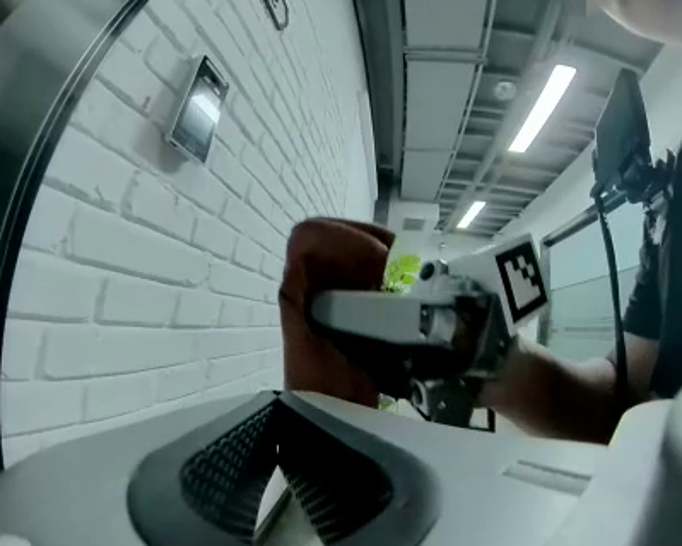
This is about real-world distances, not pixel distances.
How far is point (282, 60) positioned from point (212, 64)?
1.177ft

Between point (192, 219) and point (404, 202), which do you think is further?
point (404, 202)

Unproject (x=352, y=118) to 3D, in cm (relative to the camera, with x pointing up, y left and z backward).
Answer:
(103.4, -11.6, -161.7)

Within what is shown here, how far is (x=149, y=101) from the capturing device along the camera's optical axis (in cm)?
22.7

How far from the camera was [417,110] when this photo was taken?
233.9 cm

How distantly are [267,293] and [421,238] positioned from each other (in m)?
4.57

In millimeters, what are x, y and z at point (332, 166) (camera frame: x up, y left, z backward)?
(500, 28, -1175)

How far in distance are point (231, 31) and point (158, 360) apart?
594 millimetres

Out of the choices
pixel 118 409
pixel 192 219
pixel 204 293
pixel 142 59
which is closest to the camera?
pixel 142 59

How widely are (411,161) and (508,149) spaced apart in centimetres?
127.5

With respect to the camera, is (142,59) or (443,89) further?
(443,89)

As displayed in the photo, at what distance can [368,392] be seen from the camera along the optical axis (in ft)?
0.59

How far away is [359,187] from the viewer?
2177mm

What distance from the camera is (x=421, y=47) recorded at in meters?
1.60

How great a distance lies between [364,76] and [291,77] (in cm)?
201.5

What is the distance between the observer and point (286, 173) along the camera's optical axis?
0.68 metres

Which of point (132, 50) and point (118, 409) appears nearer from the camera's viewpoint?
point (132, 50)

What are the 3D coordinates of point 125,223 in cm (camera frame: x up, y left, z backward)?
(6.0, 24.8, -23.2)

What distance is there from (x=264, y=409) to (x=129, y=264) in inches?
10.96

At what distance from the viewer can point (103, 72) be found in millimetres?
156

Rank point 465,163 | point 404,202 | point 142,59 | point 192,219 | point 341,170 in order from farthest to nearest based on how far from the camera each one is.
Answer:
point 404,202 > point 465,163 > point 341,170 > point 192,219 > point 142,59

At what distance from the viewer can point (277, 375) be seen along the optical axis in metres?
0.83

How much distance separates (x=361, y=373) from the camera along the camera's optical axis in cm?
18.4
